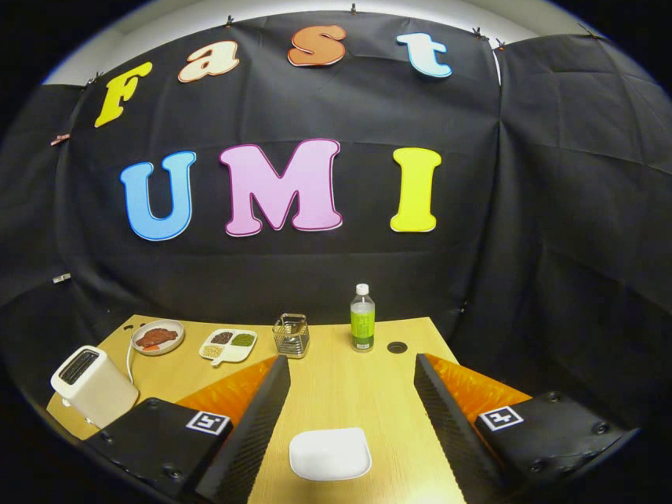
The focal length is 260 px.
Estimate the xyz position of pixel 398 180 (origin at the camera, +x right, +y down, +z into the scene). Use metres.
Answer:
(0.198, -0.265, 0.781)

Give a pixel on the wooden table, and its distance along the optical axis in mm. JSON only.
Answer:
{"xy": [347, 380], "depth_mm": 547}

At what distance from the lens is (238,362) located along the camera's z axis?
62.4 centimetres

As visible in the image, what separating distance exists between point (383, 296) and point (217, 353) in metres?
0.60

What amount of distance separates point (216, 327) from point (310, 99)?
3.120 ft

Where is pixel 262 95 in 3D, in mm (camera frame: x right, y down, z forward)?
(-252, -587, 667)

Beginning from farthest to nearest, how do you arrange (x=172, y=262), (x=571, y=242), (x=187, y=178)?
1. (x=172, y=262)
2. (x=187, y=178)
3. (x=571, y=242)

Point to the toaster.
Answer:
[92,386]

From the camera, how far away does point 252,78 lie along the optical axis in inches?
25.28

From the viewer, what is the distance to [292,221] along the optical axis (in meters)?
0.80

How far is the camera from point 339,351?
67.8cm

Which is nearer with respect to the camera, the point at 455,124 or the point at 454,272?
the point at 455,124

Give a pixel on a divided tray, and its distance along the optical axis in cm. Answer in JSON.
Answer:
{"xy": [228, 345], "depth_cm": 68.1}

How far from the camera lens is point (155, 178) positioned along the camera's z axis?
2.319 feet

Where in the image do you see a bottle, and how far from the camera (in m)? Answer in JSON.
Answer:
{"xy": [363, 317], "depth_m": 0.616}

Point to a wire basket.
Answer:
(291, 335)

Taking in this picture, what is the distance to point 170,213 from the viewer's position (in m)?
0.75

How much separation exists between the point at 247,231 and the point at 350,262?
358 mm

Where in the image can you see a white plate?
(330, 454)

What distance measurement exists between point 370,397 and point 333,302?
17.44 inches

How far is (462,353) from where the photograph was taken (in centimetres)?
99.5

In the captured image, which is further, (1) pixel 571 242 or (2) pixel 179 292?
(2) pixel 179 292

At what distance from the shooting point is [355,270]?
85.8 centimetres
